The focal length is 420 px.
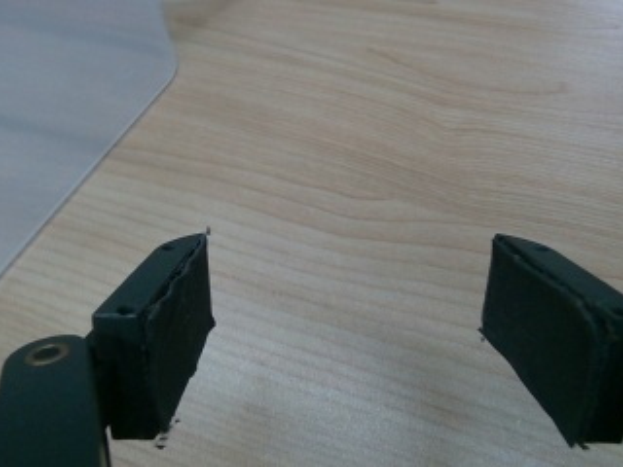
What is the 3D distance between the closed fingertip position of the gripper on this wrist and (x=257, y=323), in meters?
0.045

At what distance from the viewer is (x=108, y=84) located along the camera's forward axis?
0.216 m

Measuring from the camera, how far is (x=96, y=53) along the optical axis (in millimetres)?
232

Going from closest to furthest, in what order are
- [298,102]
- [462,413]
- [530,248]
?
[530,248]
[462,413]
[298,102]

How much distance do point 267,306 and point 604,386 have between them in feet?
0.324

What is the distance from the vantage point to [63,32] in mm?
245

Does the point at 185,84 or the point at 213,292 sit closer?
the point at 213,292

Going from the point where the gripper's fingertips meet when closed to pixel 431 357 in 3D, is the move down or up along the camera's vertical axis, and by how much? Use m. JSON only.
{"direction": "down", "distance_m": 0.032}

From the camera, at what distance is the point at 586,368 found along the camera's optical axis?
0.068 metres

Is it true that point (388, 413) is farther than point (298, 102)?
No

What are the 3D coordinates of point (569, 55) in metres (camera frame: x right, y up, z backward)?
(0.133, 0.092, -0.217)

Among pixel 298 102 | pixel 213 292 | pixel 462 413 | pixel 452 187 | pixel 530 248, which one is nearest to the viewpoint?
pixel 530 248

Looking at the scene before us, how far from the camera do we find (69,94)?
21.2 cm

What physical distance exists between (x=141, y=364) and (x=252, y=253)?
0.297ft

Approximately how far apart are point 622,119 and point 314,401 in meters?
0.184

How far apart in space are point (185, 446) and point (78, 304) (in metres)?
0.064

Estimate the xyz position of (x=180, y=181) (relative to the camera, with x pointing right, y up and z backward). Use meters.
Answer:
(-0.055, 0.022, -0.177)

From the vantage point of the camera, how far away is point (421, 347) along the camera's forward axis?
0.134 metres

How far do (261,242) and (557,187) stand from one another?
4.71 inches

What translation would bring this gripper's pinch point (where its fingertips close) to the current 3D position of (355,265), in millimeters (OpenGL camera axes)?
(7, -5, -40)

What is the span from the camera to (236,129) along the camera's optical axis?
19.4 cm

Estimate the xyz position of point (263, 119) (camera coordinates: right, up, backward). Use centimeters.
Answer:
(-2.2, 5.3, -19.7)

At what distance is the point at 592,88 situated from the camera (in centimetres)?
20.2

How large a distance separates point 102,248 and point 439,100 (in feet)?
0.528

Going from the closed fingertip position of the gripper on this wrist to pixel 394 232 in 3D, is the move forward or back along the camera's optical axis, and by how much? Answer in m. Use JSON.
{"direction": "forward", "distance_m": 0.047}

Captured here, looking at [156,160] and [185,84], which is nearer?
[156,160]

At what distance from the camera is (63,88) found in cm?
21.5
